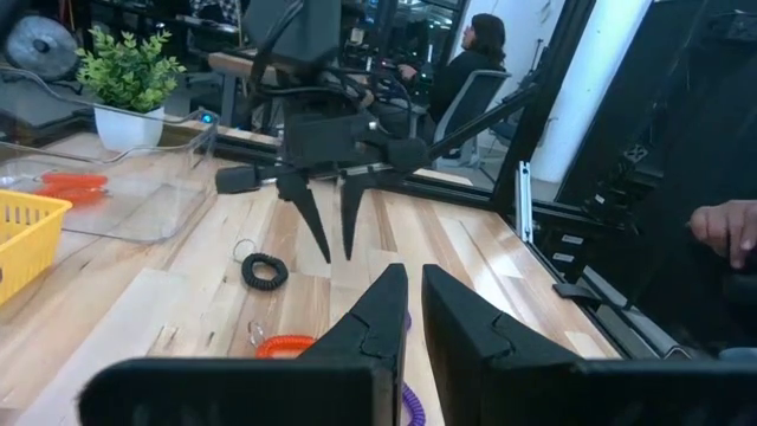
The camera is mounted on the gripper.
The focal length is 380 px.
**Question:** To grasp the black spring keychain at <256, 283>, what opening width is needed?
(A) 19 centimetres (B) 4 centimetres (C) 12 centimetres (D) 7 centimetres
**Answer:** (B)

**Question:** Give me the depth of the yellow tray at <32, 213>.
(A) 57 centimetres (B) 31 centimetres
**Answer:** (B)

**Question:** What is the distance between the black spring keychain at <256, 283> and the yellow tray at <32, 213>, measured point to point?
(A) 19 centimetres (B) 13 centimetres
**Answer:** (A)

